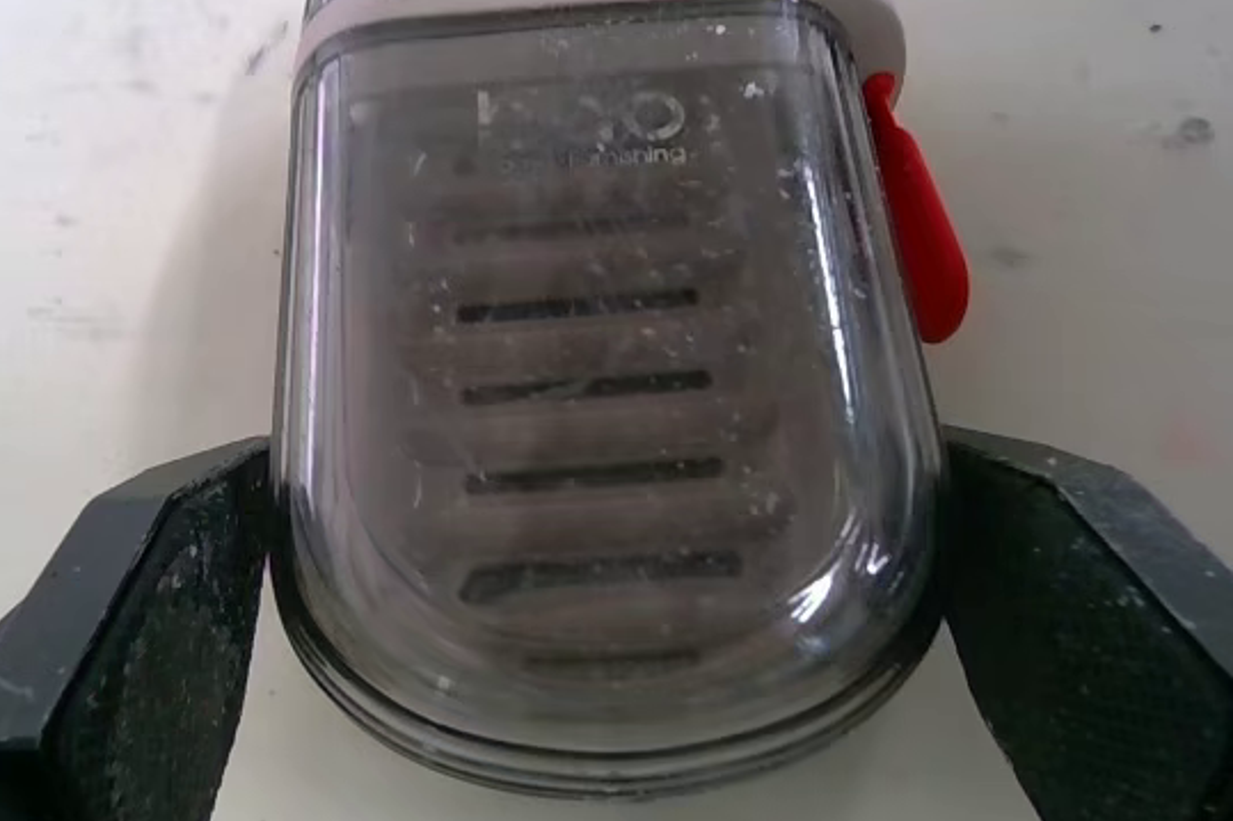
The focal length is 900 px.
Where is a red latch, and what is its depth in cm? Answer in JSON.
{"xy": [916, 238], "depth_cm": 10.3}
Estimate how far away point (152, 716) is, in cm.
6.7
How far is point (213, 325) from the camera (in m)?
0.130
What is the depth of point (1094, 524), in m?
0.067
